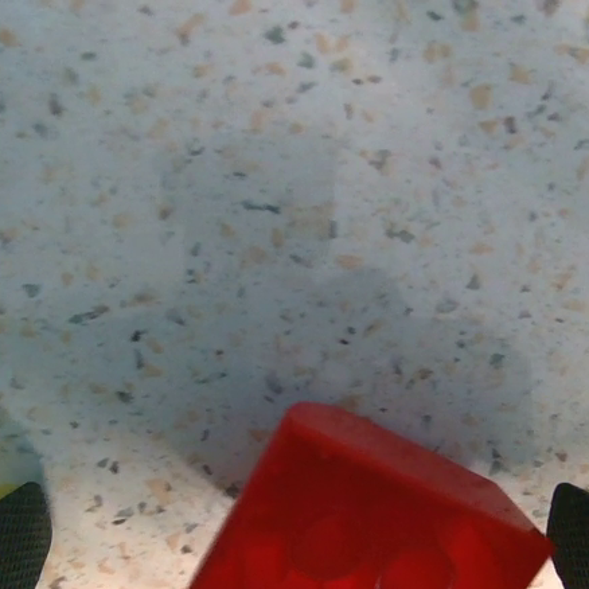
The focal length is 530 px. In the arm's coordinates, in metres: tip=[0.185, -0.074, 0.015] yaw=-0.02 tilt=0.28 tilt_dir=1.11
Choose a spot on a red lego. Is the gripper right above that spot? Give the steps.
Red lego: at (371, 537)
Going straight down, the gripper lands at: (298, 514)
Offset right in the image ≈ 0.009 m
Offset up in the image ≈ 0.004 m
Image right, in the arm's axes = (cos(yaw), sin(yaw)) = (cos(-0.02), sin(-0.02)) = (1.000, -0.020)
Image up, in the arm's axes = (-sin(yaw), cos(yaw)) = (0.020, 1.000)
Move = offset right * image right + offset up * image up = 0.009 * (1.000, -0.020) + 0.004 * (0.020, 1.000) = (0.009, 0.004) m
Goal = tip + move = (0.185, -0.074) + (0.009, 0.004) = (0.194, -0.070) m
Length of the move = sqrt(0.009^2 + 0.004^2) = 0.010 m
Lined up (within 0.02 m)? 0.010 < 0.02, so yes
